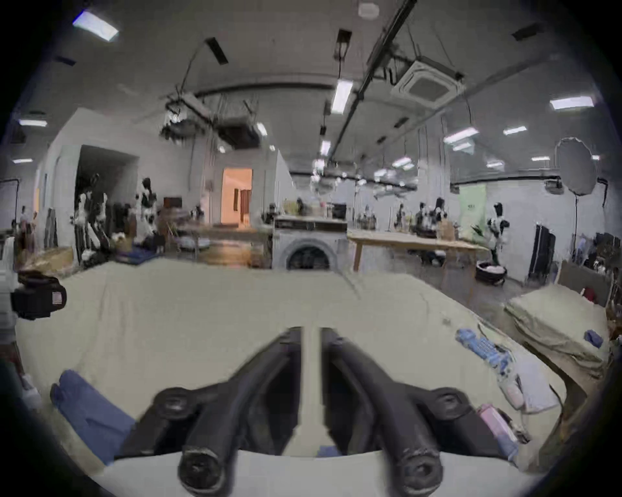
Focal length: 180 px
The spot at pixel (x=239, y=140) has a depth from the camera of 197.3 in.
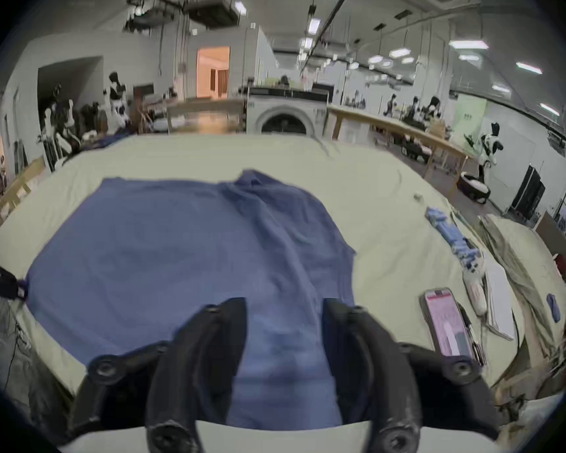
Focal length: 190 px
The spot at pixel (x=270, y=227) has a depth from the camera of 12.3 in.
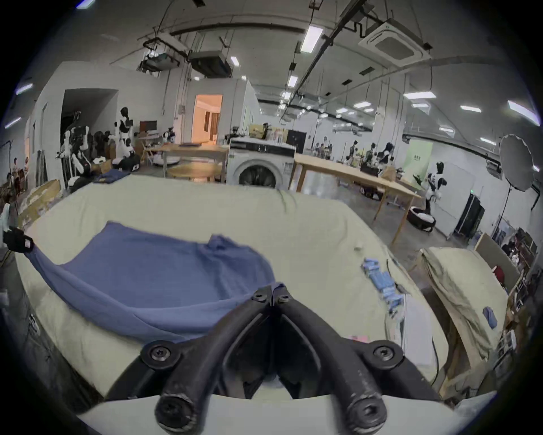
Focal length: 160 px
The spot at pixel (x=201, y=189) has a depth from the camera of 34.6 in.
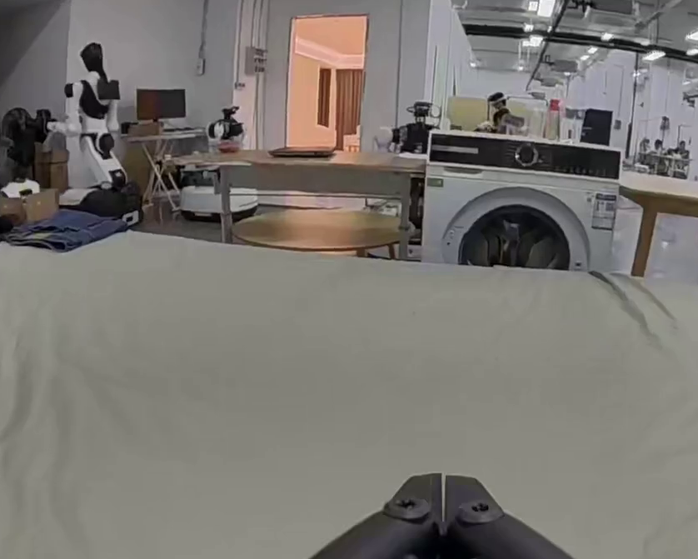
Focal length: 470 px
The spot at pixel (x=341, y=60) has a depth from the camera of 262.1 in.
